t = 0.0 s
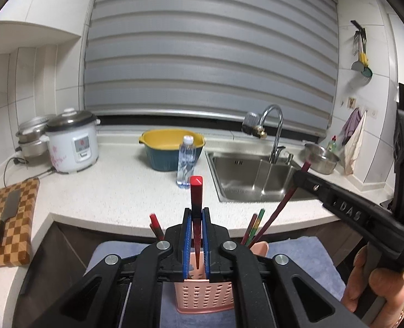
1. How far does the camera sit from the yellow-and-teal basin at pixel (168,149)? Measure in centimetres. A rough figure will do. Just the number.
59
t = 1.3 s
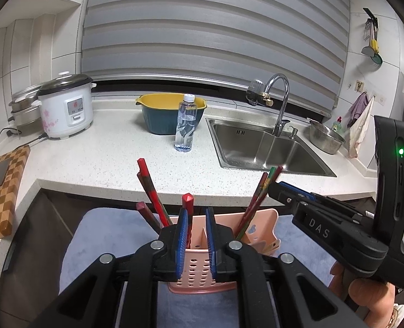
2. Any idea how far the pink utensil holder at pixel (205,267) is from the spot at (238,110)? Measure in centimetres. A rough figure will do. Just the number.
82
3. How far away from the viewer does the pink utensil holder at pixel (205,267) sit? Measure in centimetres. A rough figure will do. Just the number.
19
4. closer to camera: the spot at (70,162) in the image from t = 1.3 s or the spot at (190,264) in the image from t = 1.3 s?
spot at (190,264) in the image from t = 1.3 s
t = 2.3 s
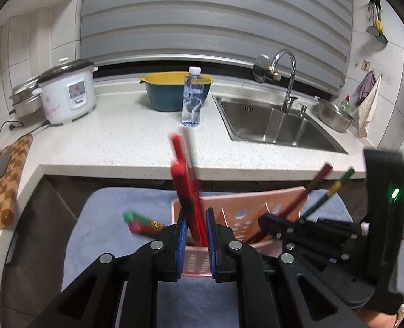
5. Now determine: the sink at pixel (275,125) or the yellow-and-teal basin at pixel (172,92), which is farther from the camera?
sink
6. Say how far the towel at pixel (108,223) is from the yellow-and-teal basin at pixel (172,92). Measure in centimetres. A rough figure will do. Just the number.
43
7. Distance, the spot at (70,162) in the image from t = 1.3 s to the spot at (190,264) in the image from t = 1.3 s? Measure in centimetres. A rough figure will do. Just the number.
46
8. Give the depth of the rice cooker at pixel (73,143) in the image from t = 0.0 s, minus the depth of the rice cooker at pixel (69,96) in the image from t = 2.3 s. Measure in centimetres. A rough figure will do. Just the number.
8
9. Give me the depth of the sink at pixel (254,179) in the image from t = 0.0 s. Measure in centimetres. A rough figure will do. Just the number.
97
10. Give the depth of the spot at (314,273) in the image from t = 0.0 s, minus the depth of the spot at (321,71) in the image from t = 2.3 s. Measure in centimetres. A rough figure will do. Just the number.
-44
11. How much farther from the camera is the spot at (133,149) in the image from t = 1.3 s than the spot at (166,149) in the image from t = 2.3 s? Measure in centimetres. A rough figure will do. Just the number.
10
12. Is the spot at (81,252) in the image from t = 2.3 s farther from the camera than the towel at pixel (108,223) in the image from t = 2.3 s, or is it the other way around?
towel at pixel (108,223) in the image from t = 2.3 s
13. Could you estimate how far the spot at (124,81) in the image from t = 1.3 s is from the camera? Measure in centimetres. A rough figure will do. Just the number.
79
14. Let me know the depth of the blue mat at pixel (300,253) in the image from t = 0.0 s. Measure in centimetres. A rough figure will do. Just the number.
40
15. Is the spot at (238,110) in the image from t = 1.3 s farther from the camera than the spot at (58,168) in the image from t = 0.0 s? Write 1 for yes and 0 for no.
1
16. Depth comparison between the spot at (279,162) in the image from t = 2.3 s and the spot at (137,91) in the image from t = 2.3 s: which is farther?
spot at (137,91) in the image from t = 2.3 s
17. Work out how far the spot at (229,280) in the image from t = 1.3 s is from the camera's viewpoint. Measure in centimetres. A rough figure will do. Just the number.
6
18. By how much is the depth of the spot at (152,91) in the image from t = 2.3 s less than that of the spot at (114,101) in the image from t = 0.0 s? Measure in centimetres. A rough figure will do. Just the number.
28
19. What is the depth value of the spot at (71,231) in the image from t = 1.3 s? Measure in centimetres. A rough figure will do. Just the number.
49
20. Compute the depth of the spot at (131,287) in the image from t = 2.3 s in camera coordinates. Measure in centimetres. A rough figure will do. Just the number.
5
